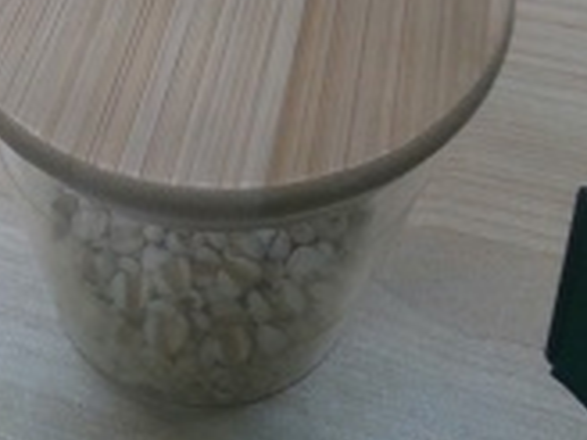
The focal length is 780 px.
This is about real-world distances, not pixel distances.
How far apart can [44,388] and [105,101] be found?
87 mm

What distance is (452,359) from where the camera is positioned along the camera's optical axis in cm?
16.1

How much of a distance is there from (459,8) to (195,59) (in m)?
0.030

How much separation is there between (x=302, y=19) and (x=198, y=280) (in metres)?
0.034

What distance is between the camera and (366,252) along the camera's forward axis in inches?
4.28

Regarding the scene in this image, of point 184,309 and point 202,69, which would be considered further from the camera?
point 184,309

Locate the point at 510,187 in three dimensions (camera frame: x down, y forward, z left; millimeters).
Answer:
(-7, 181, -45)

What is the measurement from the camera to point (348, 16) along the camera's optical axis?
8.7 centimetres

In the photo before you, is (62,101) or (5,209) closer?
(62,101)

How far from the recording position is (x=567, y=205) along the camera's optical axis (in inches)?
7.13

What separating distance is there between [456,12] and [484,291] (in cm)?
9.1

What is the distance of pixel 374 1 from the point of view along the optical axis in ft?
0.288

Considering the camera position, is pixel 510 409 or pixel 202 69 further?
pixel 510 409

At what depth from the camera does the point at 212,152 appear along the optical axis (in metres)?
0.076

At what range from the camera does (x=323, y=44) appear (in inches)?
3.32

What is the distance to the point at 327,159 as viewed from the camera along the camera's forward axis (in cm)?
7.8

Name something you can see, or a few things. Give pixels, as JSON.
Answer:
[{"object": "wooden-lidded glass jar", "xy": [227, 73]}]

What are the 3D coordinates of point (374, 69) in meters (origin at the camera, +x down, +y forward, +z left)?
(-0.016, 0.084, -0.008)
